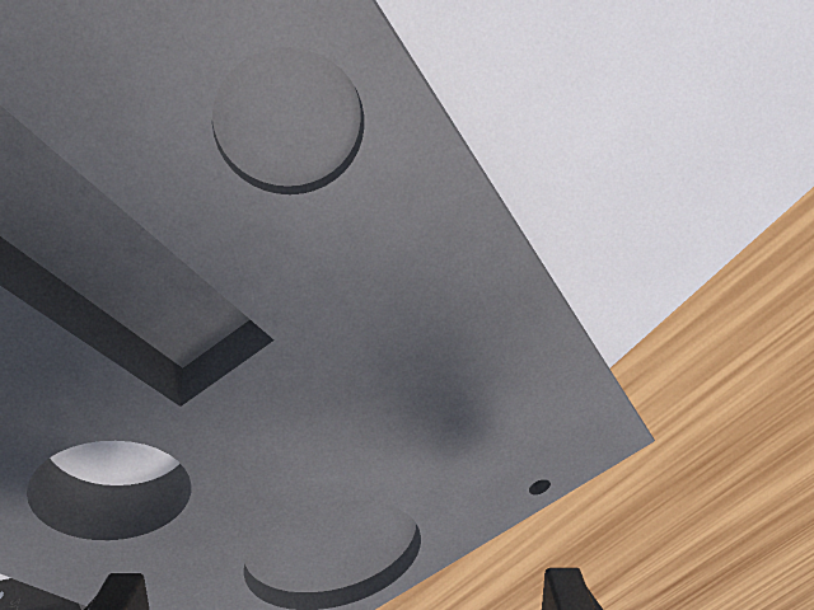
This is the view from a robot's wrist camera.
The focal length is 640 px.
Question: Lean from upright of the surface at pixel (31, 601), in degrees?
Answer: 1

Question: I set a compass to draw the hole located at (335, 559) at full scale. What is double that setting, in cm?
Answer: 5

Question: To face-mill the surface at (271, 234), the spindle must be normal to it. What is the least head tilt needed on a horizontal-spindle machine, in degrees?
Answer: 90

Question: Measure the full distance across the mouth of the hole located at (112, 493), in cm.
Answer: 3

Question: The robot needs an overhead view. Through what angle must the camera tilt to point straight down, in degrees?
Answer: 38

